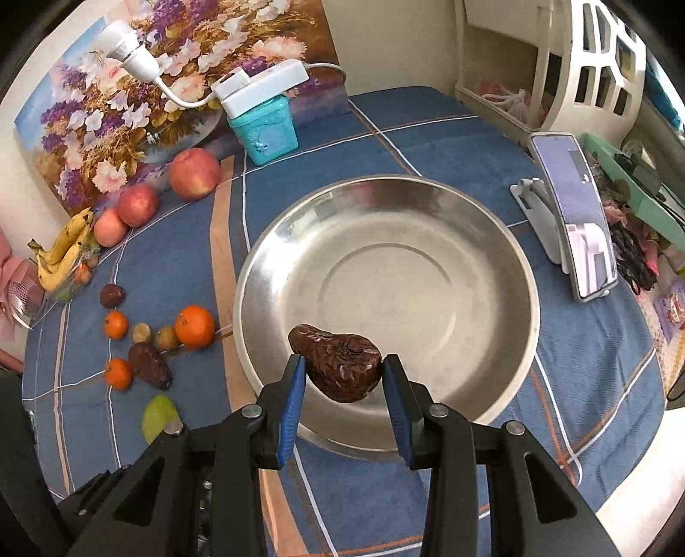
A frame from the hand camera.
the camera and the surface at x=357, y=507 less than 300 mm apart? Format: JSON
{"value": true}

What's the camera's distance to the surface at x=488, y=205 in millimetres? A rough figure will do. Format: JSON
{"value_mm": 232}

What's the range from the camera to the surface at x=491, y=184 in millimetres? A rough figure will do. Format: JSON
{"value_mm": 244}

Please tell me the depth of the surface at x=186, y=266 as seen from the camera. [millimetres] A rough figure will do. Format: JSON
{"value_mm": 259}

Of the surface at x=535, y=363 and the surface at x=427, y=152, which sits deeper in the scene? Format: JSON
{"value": "surface at x=427, y=152"}

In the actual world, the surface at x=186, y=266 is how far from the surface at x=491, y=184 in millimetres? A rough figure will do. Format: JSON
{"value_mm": 358}

